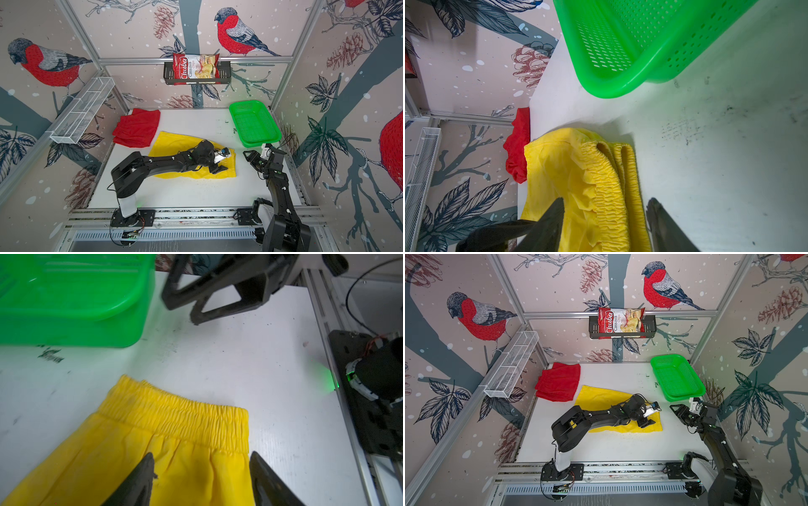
1. How far must you still advance to be level with the gathered elastic waistband @ (174,415)?
A: 11.3 centimetres
B: 7.1 centimetres
B
2. Does reaching the gathered elastic waistband @ (174,415) mean moving the hand left or right?
A: left
B: right
A
